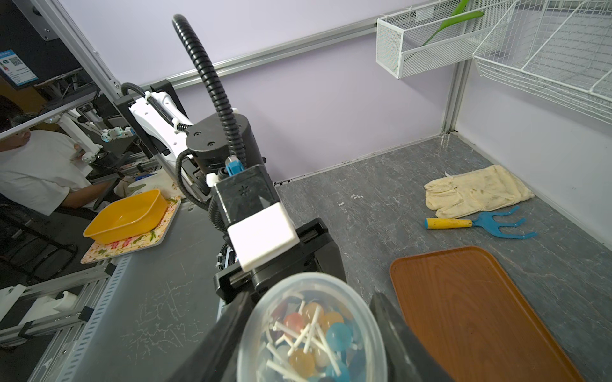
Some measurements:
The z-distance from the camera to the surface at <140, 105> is 0.339 m.
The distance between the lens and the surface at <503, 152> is 0.635 m.
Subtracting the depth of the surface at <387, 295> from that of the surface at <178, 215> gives 0.331 m.
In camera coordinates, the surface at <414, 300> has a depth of 0.442 m.
